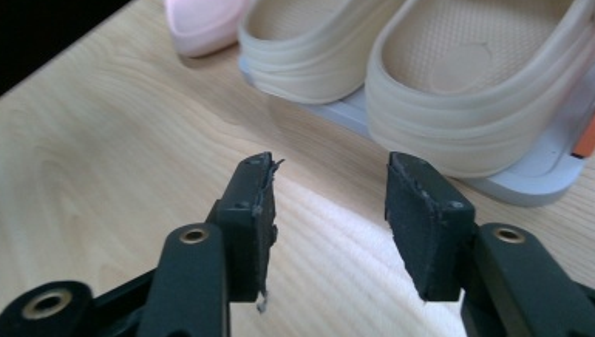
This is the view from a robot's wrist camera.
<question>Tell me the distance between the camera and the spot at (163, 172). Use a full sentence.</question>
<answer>The range from the camera to the spot at (163, 172) is 0.249 m.</answer>
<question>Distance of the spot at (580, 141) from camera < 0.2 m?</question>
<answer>Yes</answer>
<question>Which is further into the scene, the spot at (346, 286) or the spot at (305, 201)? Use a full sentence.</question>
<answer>Given the spot at (346, 286) and the spot at (305, 201), the farther one from the lens is the spot at (305, 201).</answer>
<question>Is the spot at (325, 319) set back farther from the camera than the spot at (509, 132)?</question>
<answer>Yes</answer>
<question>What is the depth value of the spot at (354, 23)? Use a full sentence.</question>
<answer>The camera is separated from the spot at (354, 23) by 0.188 m.</answer>
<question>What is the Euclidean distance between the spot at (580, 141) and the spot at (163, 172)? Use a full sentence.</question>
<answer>The Euclidean distance from the spot at (580, 141) to the spot at (163, 172) measures 0.249 m.</answer>
